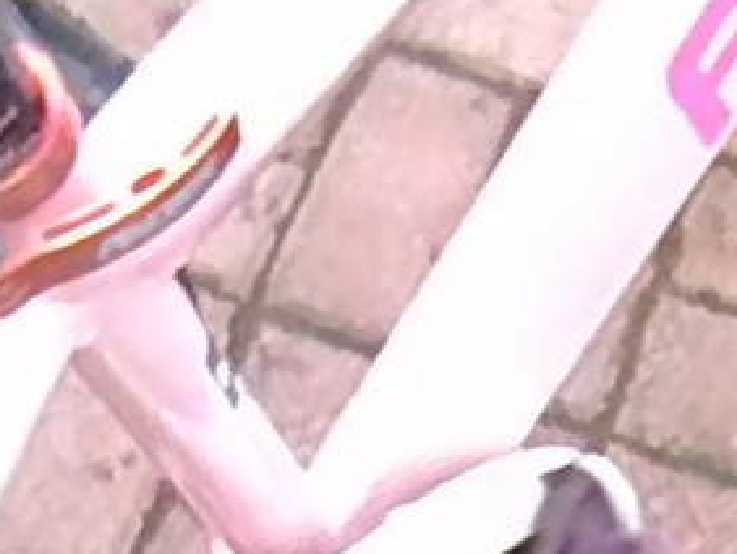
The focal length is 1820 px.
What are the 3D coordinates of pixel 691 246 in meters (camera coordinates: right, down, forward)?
(0.177, -0.016, 1.024)

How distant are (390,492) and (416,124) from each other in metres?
0.510

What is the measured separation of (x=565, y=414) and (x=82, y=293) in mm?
585

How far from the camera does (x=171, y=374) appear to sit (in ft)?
1.468

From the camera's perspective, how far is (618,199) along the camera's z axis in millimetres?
547

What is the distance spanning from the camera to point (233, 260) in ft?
3.220

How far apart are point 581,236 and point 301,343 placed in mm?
431

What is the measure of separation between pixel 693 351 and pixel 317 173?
0.228 metres

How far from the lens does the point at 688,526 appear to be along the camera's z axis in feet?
3.065

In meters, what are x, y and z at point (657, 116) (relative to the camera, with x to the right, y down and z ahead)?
(0.082, -0.046, 0.536)

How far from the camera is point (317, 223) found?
3.324 feet

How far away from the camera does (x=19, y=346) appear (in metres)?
0.404

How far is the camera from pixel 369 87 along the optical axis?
3.478ft

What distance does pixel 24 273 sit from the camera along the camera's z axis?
0.352 meters

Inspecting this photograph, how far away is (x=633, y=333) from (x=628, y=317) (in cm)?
1.1

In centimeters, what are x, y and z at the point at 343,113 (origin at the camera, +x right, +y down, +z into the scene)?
(-1.5, -9.3, 105.3)

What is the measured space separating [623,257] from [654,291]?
1.510 feet

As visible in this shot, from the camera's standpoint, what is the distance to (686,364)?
99.2cm
